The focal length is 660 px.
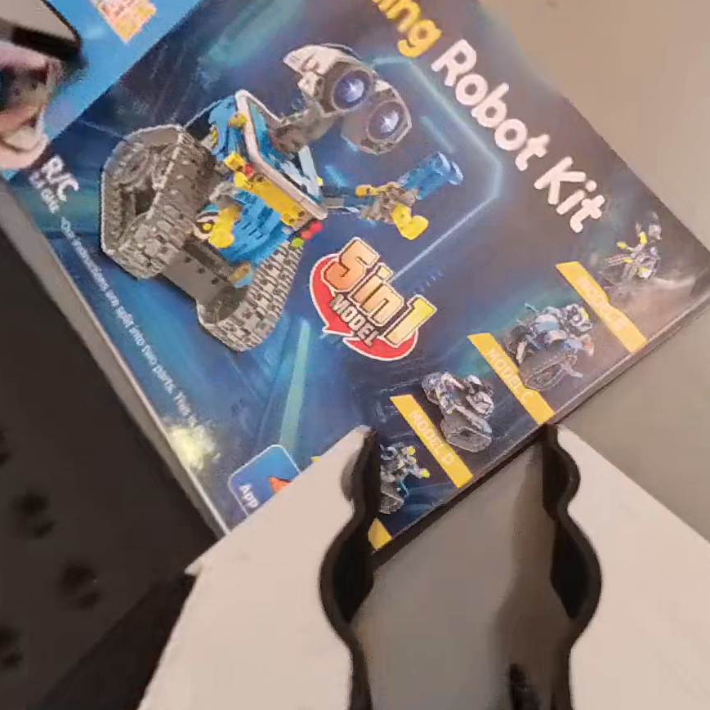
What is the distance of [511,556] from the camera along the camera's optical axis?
14.4cm

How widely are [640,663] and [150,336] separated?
0.511 feet

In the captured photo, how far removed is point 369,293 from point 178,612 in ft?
0.340

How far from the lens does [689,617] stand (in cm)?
7.3

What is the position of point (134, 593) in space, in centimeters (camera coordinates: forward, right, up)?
(15.6, -5.0, -5.7)

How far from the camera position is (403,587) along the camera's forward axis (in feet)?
0.497

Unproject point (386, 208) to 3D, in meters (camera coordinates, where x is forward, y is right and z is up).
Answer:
(0.179, 0.010, 0.034)

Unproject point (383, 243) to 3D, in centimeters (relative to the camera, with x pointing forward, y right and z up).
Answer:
(17.7, 0.9, 2.6)

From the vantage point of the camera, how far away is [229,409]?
0.586 ft

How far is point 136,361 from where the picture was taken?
192 millimetres

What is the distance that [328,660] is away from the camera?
0.074 m

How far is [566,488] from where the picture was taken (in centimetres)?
11.0

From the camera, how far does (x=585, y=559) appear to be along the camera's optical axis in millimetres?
88

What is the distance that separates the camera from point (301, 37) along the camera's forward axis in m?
0.202
